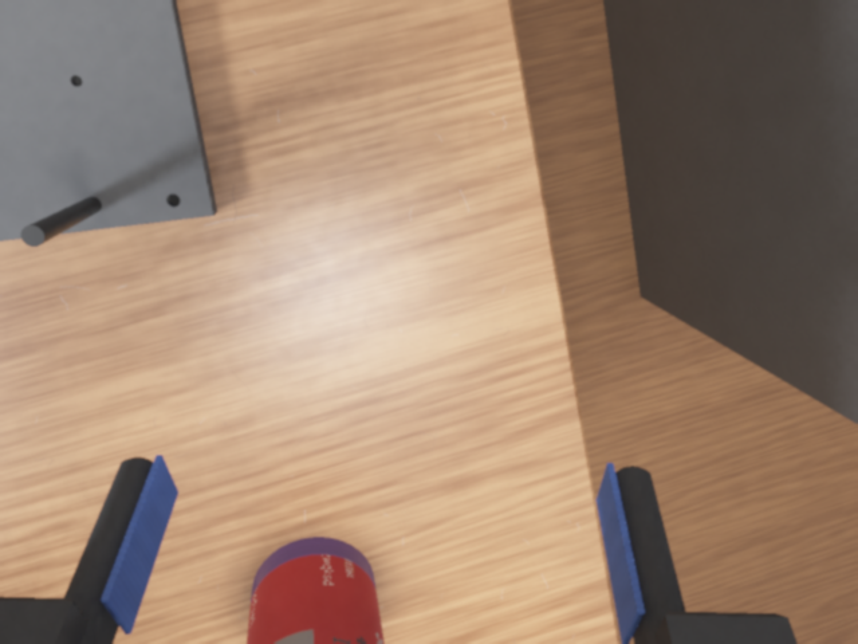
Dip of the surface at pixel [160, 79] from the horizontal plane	0°
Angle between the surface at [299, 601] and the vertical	0°
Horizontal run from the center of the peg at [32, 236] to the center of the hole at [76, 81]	5 centimeters
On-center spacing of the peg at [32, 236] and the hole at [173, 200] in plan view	3 centimeters
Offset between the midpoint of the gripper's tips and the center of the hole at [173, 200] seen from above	7 centimeters
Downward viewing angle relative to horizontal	69°
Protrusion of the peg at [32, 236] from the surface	7 centimeters
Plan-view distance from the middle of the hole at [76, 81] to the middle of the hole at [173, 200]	6 centimeters
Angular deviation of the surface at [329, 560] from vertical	1°
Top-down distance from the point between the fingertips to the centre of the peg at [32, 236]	10 centimeters
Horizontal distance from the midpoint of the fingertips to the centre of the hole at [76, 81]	12 centimeters
